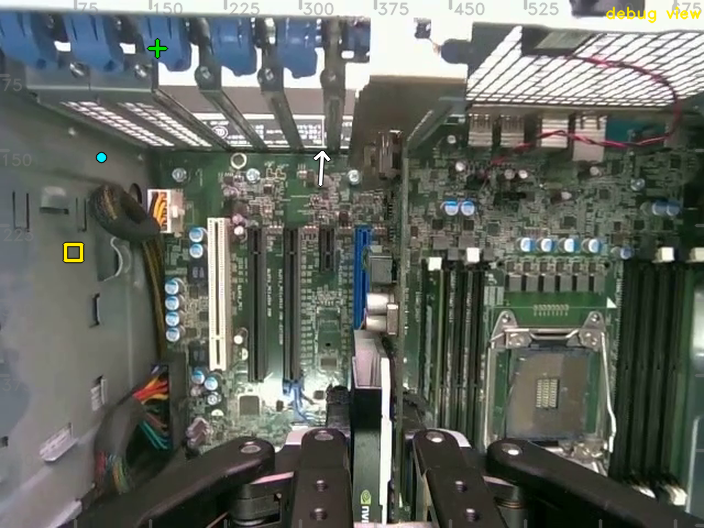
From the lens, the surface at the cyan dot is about 198 mm away.
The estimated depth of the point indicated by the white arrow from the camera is 248 mm.
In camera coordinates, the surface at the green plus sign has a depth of 127 mm.
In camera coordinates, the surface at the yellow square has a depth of 178 mm.
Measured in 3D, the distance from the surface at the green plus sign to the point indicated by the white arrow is 127 mm.
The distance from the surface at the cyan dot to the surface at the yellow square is 49 mm.
